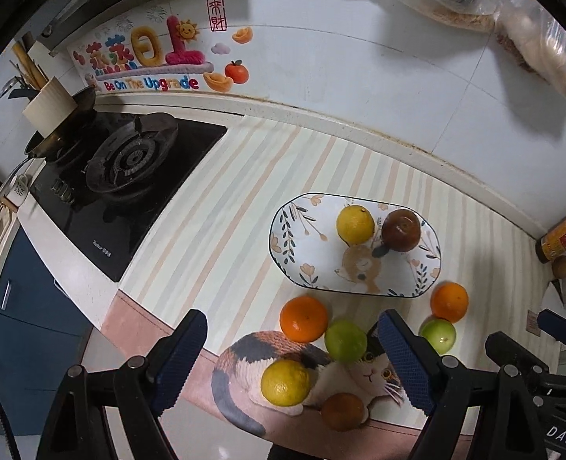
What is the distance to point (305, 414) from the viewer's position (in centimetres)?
26.1

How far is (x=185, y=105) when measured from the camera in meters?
0.576

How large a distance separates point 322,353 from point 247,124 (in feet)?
1.615

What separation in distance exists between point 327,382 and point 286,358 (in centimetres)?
6.9

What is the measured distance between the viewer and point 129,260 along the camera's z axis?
37.2cm

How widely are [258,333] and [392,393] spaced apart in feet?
0.720

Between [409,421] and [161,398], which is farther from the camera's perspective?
[409,421]

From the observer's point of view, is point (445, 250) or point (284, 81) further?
point (284, 81)

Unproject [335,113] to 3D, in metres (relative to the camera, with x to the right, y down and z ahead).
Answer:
(0.106, -0.245, 0.454)

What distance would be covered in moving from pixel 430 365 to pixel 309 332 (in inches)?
9.10

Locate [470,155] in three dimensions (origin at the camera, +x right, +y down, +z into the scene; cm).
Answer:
(37.3, -15.8, 36.2)

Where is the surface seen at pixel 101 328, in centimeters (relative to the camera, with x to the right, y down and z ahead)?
(-32.5, 16.8, 31.5)

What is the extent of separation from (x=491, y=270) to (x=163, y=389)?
1.765 ft

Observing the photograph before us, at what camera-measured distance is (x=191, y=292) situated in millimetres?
348

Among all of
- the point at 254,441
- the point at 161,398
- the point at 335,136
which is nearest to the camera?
the point at 161,398

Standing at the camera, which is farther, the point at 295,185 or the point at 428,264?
the point at 295,185

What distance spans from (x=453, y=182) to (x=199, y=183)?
0.532m

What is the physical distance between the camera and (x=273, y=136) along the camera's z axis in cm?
49.9

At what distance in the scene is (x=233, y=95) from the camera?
0.518 m

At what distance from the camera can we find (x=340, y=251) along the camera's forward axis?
1.202 ft

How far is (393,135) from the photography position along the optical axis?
0.432 m

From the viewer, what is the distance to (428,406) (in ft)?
0.160

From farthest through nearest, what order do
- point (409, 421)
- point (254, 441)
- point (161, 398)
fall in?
point (254, 441)
point (409, 421)
point (161, 398)
